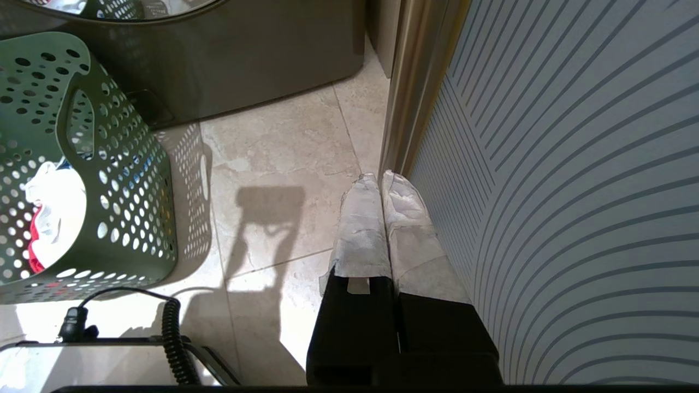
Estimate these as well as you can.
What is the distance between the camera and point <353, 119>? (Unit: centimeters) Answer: about 81.2 cm
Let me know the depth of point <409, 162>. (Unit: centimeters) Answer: about 52.1 cm
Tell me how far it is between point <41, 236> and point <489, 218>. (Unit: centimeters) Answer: about 72.9 cm
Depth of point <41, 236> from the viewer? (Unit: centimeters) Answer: about 61.2 cm
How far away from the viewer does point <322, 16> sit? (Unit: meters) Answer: about 0.657 m
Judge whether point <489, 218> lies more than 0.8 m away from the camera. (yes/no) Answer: no
